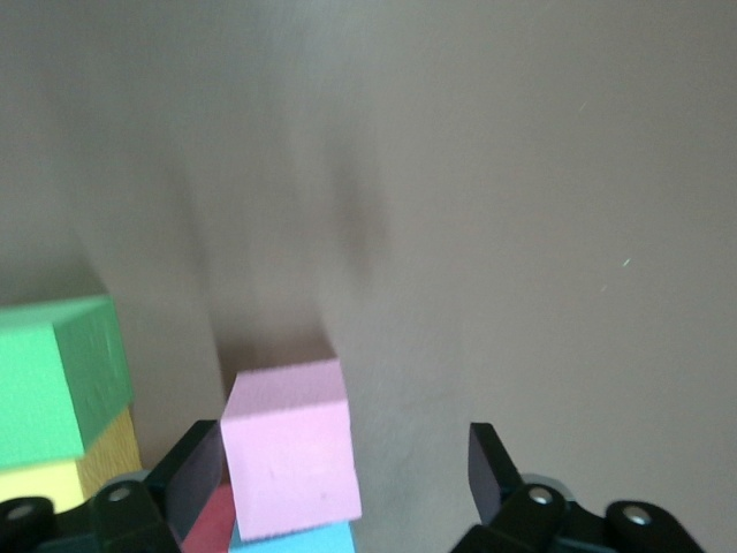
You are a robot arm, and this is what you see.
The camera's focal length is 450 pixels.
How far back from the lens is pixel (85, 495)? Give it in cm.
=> About 20.0 centimetres
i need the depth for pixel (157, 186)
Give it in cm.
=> About 23.8 centimetres
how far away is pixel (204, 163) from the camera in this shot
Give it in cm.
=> About 23.9 centimetres
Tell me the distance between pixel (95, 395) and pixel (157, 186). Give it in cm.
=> About 11.0 centimetres
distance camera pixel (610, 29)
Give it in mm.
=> About 261 millimetres
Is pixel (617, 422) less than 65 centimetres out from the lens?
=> Yep
